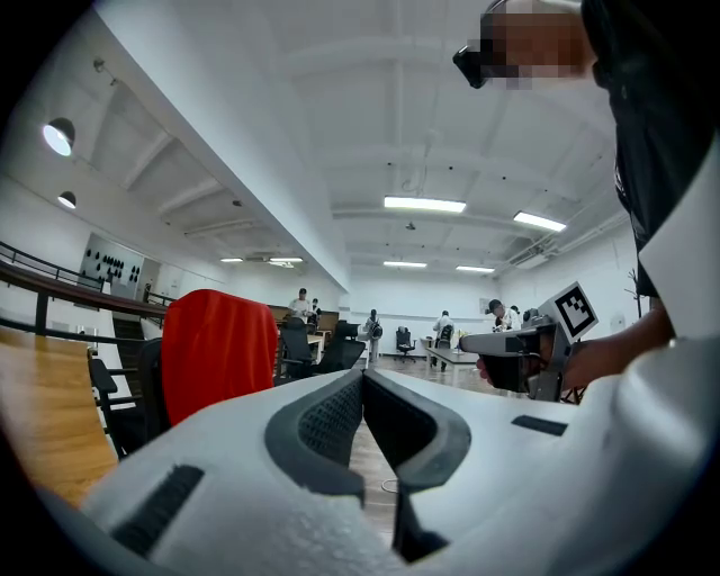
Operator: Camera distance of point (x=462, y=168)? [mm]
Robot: Point (x=462, y=168) sits about 2391 millimetres away.
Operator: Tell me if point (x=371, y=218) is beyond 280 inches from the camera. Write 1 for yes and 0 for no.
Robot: 0
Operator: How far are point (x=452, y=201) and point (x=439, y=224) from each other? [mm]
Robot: approx 1917 millimetres
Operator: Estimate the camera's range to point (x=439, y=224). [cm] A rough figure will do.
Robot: Roughly 401 centimetres from the viewpoint.
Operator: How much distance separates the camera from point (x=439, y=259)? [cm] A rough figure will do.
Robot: 537 centimetres.
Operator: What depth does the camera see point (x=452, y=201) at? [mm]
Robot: The camera is 2235 millimetres from point (x=452, y=201).
